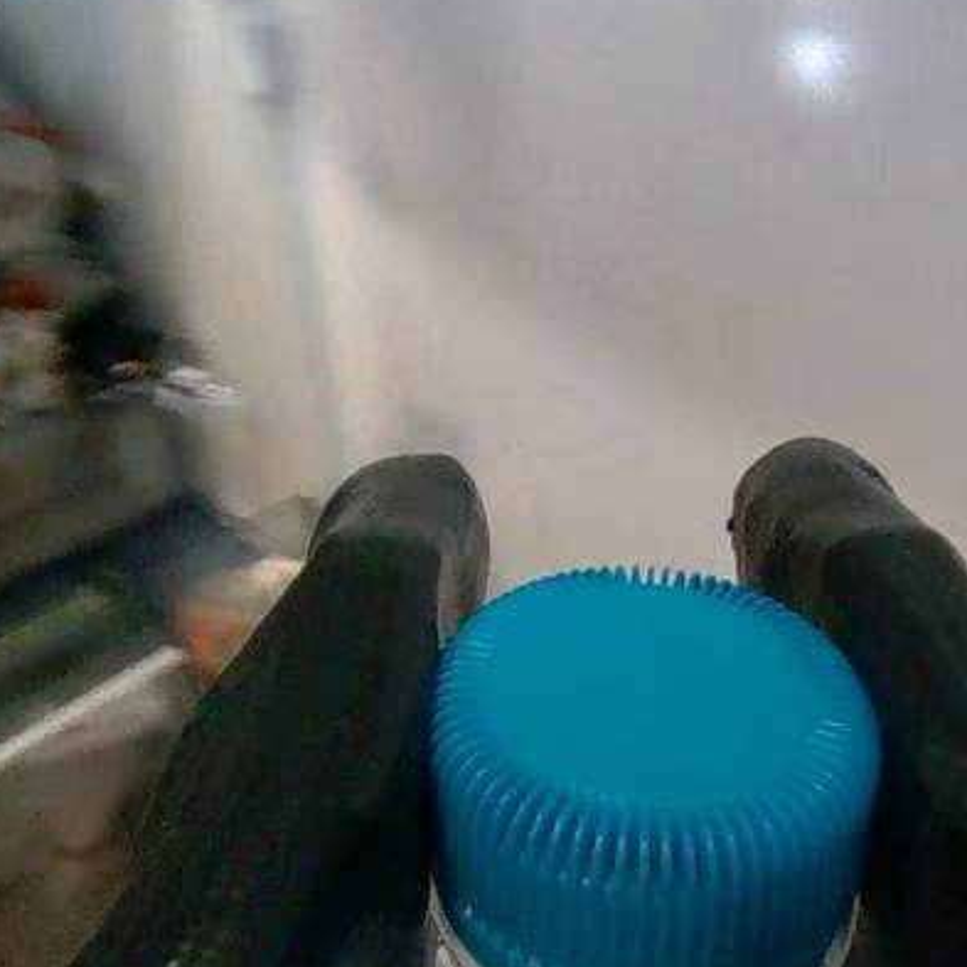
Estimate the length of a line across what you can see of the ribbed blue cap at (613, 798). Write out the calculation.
Real size ≈ 2.7 cm
Edges: (436, 798), (872, 798)
Size in pixels = 872 − 436 = 436 px
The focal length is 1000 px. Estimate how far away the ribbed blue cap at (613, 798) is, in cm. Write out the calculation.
Distance from the camera = focal length × real size / size in pixels = 1000 × 2.7 / 436 = 6.2 cm
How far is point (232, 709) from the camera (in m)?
0.059
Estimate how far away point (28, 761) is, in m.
0.541
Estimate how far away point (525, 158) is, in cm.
31.5
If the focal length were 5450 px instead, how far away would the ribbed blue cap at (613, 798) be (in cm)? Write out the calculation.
Distance from the camera = focal length × real size / size in pixels = 5450 × 2.7 / 436 = 33.8 cm
